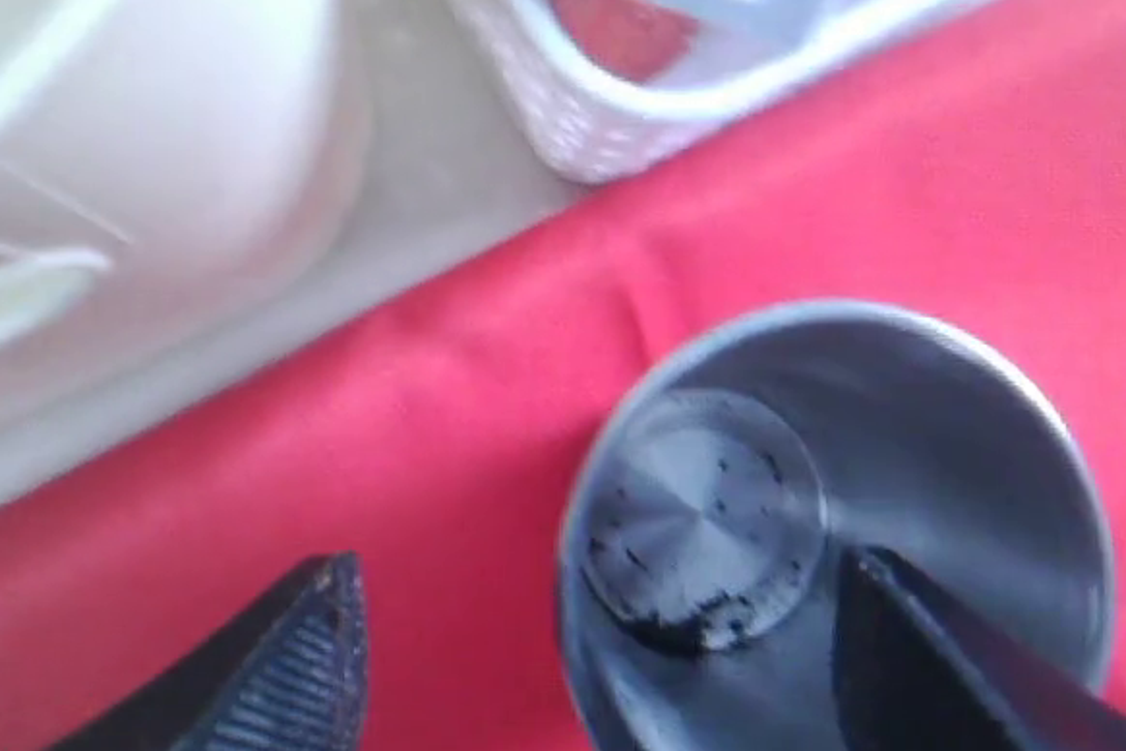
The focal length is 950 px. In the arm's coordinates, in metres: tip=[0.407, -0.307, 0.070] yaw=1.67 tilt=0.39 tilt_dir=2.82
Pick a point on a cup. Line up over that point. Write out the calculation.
Cup: at (821, 428)
Spot straight below the gripper: (537, 519)
Gap right in the picture ≈ 0.053 m
Gap up in the picture ≈ 0.019 m
Picture right, in the arm's axes = (cos(yaw), sin(yaw)) = (cos(1.67), sin(1.67)) = (-0.099, 0.995)
Picture up, in the arm's axes = (-sin(yaw), cos(yaw)) = (-0.995, -0.099)
Move = gap right × picture right + gap up × picture up = 0.053 × (-0.099, 0.995) + 0.019 × (-0.995, -0.099) = (-0.024, 0.051) m
Target = tip + move = (0.407, -0.307) + (-0.024, 0.051) = (0.383, -0.256) m
Distance to move = √((-0.024)² + 0.051²) = 0.056 m
Already lined up (within 0.02 m)? 0.056 ≥ 0.02, so no
